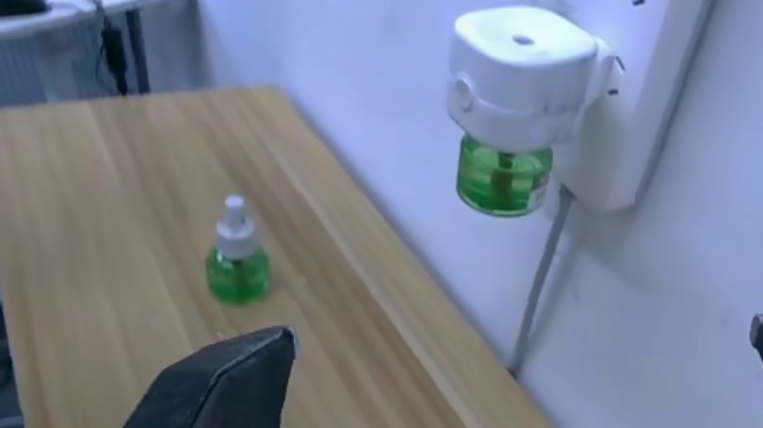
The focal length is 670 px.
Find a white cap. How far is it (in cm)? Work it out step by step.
Pixel: (238, 244)
Edges: (238, 195), (238, 260)
Apparent size = 260 - 195 = 65 px
Physical size ≈ 4.5 cm
Distance = focal length · physical size / apparent size = 670 · 4.5 / 65 = 46.4 cm
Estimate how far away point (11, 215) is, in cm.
50.7
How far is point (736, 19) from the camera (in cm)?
27.1
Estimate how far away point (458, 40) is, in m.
0.277
